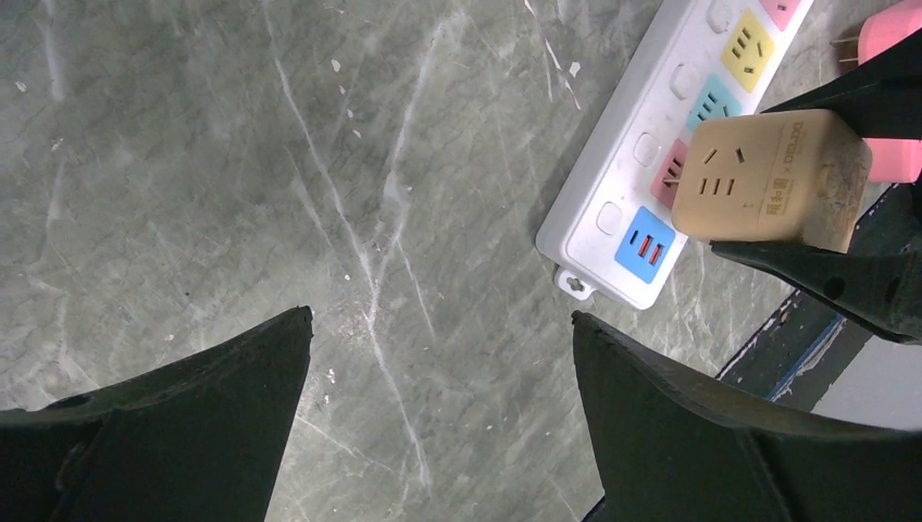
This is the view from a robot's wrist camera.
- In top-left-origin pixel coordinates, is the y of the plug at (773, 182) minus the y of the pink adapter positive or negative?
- Positive
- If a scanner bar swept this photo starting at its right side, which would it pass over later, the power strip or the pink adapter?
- The power strip
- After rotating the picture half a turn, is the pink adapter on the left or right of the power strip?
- Left
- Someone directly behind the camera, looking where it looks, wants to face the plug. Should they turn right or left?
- Right
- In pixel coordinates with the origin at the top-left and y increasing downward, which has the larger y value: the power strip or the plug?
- The plug
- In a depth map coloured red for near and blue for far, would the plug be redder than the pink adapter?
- Yes
